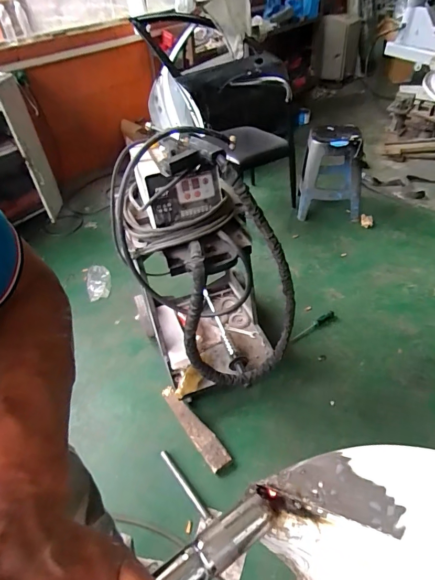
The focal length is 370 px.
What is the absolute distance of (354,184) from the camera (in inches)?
86.14

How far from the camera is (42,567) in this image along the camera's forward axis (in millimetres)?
183

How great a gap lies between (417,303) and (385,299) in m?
0.142

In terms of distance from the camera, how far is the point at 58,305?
0.354m

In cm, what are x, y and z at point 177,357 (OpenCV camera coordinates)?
(-15.3, 25.8, 142.6)

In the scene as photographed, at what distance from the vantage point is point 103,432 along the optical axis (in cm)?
135.2

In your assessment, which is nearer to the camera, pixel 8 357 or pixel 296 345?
pixel 8 357

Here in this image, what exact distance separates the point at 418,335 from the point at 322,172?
1.393 metres

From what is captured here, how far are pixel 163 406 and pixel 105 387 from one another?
269mm

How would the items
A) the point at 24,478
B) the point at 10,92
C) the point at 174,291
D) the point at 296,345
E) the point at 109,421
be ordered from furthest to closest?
the point at 10,92 > the point at 174,291 > the point at 296,345 > the point at 109,421 > the point at 24,478

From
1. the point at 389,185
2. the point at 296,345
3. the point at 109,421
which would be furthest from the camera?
the point at 389,185

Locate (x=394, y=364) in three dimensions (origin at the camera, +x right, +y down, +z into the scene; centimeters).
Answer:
(71.4, 30.0, 150.0)

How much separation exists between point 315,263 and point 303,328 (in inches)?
22.18

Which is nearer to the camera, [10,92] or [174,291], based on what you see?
[174,291]

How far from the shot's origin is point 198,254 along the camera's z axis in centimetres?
103.9

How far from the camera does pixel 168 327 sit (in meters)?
1.613

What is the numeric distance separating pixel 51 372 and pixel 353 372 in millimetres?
1361

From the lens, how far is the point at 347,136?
82.35 inches

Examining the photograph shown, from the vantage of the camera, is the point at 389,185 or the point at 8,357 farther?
the point at 389,185

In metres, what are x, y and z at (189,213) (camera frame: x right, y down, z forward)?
(-0.083, -0.227, 1.102)

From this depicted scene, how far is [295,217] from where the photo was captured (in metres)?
2.406

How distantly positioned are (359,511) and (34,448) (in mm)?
212

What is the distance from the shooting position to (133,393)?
145.3 centimetres
